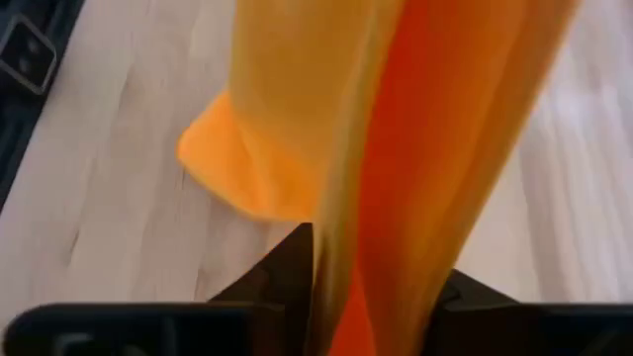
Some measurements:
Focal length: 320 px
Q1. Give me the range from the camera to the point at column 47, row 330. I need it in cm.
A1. Approximately 3.5 cm.

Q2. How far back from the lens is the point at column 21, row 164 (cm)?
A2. Approximately 25.0 cm.

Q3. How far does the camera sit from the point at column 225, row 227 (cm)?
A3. Approximately 26.0 cm.

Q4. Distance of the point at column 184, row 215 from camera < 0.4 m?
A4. Yep.

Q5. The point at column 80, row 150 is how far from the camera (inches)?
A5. Approximately 10.2 in.

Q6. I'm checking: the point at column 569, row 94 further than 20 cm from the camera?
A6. Yep.

